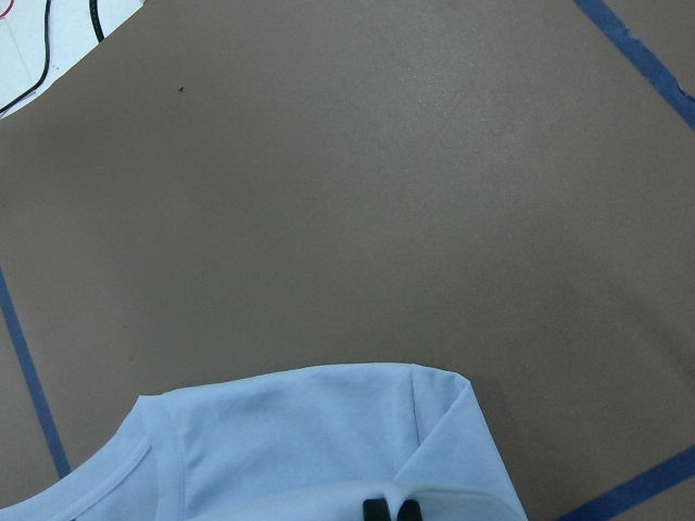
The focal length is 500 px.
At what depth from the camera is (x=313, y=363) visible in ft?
0.879

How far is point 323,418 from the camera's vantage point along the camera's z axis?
0.255 m

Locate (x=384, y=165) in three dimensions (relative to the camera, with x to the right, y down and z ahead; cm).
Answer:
(2.0, -5.1, 27.4)

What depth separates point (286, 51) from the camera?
1.010 feet

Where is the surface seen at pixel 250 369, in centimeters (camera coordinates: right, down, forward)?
(-5.5, 6.2, 27.9)

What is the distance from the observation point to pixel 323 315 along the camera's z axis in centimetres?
27.1

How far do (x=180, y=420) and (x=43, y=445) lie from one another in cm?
10.8

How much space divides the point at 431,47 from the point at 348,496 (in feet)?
0.754

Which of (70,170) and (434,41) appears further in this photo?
(70,170)

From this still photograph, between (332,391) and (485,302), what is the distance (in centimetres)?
8.9

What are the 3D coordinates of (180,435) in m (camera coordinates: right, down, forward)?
(-0.094, 0.099, 0.281)

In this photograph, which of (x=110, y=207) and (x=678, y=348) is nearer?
(x=678, y=348)

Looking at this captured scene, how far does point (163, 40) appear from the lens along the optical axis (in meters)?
0.341

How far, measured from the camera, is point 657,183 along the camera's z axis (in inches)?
9.07

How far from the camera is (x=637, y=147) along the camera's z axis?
0.235 meters

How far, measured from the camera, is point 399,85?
28.0 cm

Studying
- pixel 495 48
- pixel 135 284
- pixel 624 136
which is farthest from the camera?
pixel 135 284

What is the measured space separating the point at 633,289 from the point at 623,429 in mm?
62

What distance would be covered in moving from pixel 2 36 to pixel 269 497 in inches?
23.71

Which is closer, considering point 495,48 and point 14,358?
point 495,48

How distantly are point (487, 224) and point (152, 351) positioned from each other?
8.16 inches

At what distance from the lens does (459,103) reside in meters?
0.267

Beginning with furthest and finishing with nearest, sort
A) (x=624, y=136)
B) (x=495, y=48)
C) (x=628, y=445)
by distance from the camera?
(x=495, y=48) → (x=624, y=136) → (x=628, y=445)
